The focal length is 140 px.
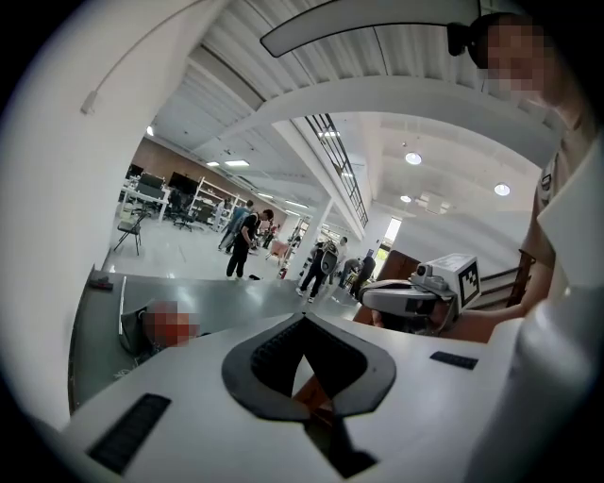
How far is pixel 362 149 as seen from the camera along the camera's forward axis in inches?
168.10

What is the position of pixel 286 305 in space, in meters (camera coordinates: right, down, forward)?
(-0.261, 1.077, 2.330)

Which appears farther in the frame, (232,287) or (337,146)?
(337,146)

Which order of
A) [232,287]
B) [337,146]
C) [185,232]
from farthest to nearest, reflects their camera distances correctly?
[185,232], [337,146], [232,287]

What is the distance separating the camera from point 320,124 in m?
2.52

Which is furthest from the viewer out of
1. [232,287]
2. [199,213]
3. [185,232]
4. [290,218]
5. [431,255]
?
[290,218]

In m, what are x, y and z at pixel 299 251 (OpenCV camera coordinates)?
(-0.052, 0.227, 3.711)

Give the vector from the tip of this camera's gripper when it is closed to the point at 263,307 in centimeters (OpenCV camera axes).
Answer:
(-57.0, 90.5, 187.0)

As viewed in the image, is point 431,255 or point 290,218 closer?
point 431,255

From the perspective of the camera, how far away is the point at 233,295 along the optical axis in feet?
6.17

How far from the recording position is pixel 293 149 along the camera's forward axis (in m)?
2.04

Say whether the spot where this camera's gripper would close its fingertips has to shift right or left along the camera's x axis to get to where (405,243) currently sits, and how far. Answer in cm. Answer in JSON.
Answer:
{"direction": "right", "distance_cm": 142.2}

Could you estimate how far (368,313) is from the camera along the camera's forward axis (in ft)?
1.83

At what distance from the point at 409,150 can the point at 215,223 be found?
822.5cm

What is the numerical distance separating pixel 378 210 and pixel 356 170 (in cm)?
329.1

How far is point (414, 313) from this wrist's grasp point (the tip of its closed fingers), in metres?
0.16

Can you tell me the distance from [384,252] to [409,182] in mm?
3788

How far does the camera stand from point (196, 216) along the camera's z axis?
4.61m

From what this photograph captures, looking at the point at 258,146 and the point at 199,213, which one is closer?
the point at 258,146

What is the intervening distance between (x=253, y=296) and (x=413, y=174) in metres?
7.19

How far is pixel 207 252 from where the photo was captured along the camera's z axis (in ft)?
11.39

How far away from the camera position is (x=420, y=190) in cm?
538.0

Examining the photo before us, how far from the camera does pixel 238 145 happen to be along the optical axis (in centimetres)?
310.3

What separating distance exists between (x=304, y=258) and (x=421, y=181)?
613.3 centimetres

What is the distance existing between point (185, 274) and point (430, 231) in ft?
12.85

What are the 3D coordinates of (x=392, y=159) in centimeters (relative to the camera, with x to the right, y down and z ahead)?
(373.7, -343.4, 482.9)

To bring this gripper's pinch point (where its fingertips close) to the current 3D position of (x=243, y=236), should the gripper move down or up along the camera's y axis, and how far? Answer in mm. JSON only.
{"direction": "up", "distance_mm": 170}
